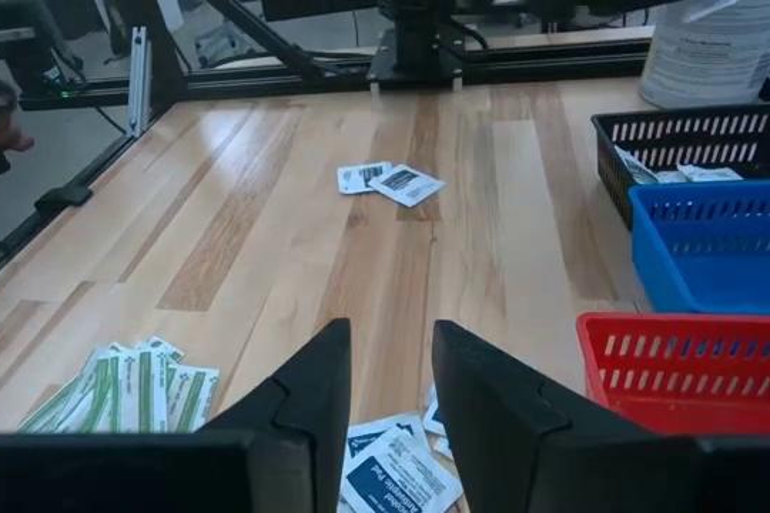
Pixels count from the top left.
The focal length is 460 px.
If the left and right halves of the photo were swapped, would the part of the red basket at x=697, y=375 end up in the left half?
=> Yes
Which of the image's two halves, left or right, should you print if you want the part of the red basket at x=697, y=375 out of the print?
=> Left
